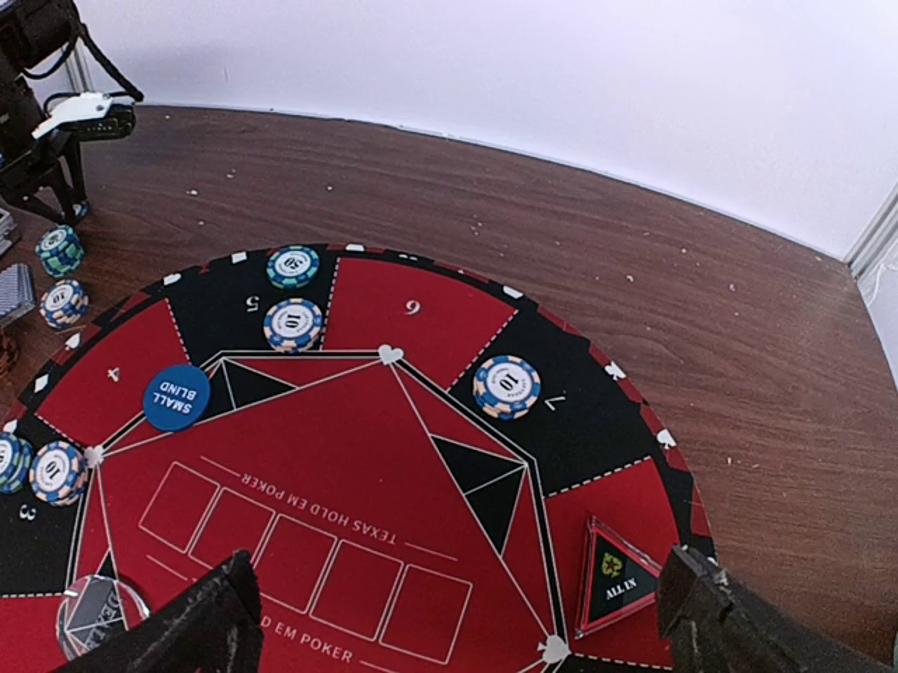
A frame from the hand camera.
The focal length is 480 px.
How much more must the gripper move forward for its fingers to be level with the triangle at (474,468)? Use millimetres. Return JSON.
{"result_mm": 148}
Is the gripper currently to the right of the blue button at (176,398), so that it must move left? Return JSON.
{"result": true}
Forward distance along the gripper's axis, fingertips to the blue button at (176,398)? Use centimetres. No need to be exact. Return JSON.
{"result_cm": 16}
